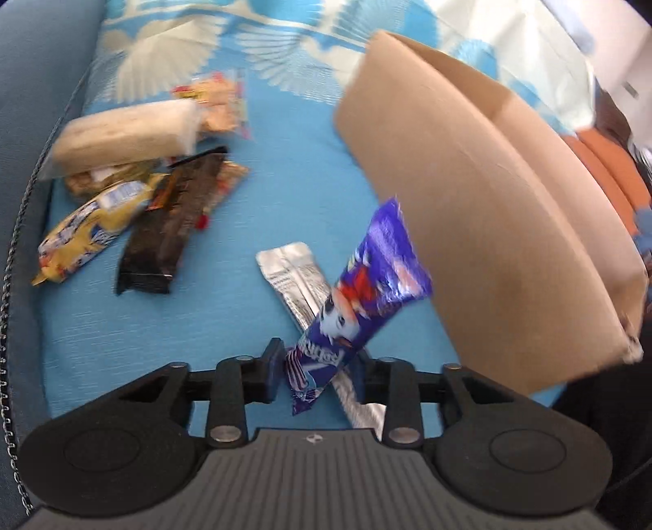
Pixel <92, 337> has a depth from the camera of 142 millimetres.
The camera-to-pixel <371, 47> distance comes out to 239 millimetres.
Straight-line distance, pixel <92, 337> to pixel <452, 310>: 250 millimetres.
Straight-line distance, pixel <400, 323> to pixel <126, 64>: 379 millimetres.
